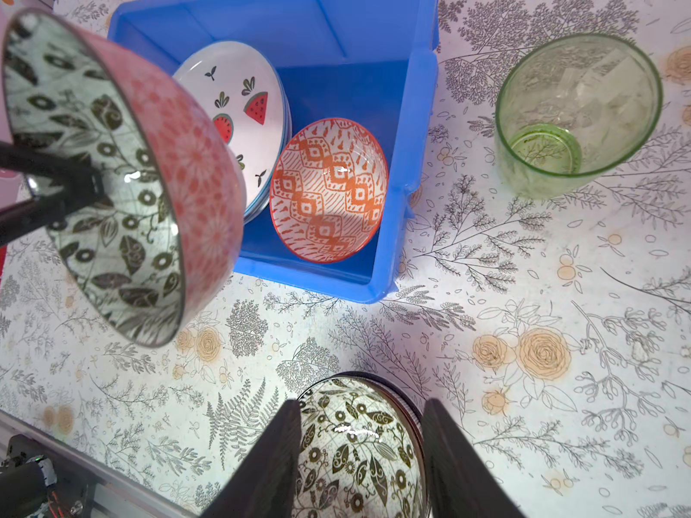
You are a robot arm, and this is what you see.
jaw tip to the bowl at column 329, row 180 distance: 9.3 inches
